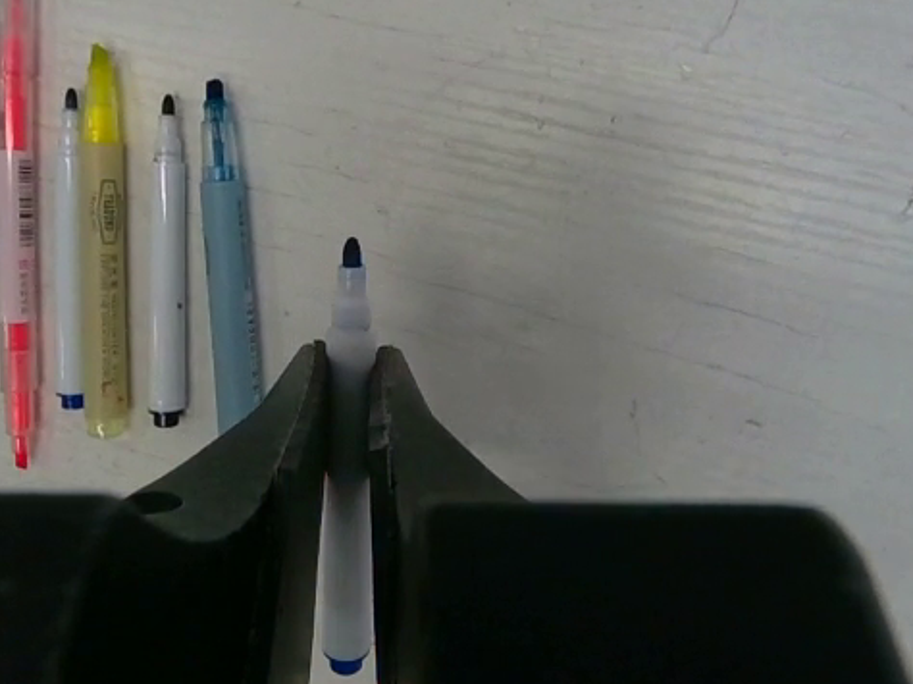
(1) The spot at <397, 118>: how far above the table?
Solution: 0 cm.
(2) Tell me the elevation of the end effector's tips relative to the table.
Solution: 4 cm.
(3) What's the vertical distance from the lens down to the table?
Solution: 18 cm.
